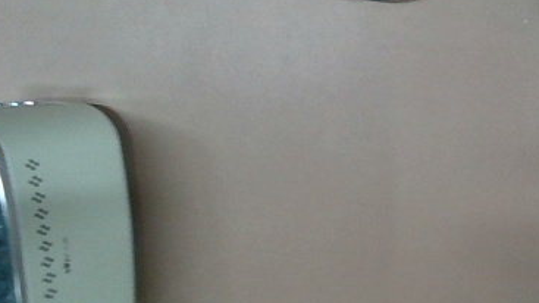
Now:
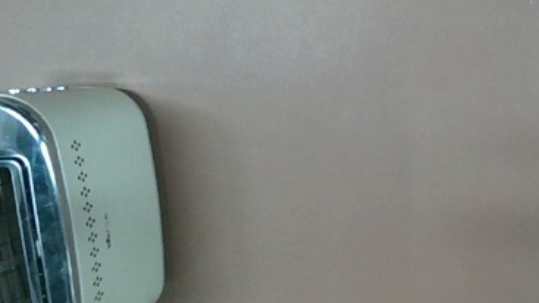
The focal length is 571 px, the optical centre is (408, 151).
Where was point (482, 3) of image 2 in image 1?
[473, 22]
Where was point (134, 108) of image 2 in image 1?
[106, 124]
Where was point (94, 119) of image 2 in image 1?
[58, 137]
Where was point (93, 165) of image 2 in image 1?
[52, 185]
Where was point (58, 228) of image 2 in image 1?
[6, 253]
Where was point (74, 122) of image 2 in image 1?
[31, 140]
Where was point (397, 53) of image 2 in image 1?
[382, 73]
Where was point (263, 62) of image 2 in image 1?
[243, 79]
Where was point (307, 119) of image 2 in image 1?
[287, 140]
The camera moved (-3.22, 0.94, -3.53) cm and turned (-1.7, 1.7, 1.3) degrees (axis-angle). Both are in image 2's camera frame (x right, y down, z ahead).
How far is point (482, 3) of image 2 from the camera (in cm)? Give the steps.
Same point in image 1: (473, 22)
Lens distortion: small
Corrected for the turn = (473, 22) rotated by (1.7, -1.7, -1.3) degrees = (453, 3)
Shift in x = 453 - 482 = -29 px
Pixels from centre = 453 - 408 = 45 px
Depth = (focal length × move right - pixels from centre × move ahead) / shift = (571 × (-3.22) - 45 × (-3.53)) / (-29) = (-1838.62 - (-158.85)) / (-29) = -1679.77 / (-29) = 57.9 cm
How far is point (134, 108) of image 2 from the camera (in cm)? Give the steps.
Same point in image 1: (106, 124)
Lens distortion: small
Corrected for the turn = (106, 124) rotated by (1.7, -1.7, -1.3) degrees = (83, 114)
Shift in x = 83 - 134 = -51 px
Pixels from centre = 83 - 408 = -325 px
Depth = (focal length × move right - pixels from centre × move ahead) / shift = (571 × (-3.22) - (-325) × (-3.53)) / (-51) = (-1838.62 - 1147.25) / (-51) = -2985.87 / (-51) = 58.5 cm
